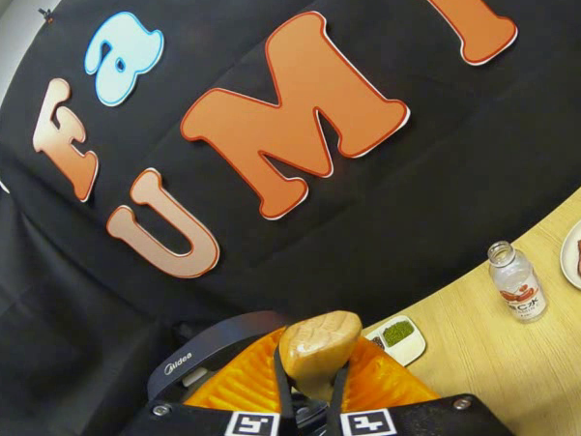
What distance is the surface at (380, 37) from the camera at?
around 454 millimeters
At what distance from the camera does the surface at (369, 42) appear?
around 462 millimeters
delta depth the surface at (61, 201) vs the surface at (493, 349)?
around 355 millimeters
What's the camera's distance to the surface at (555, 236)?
around 467 millimeters
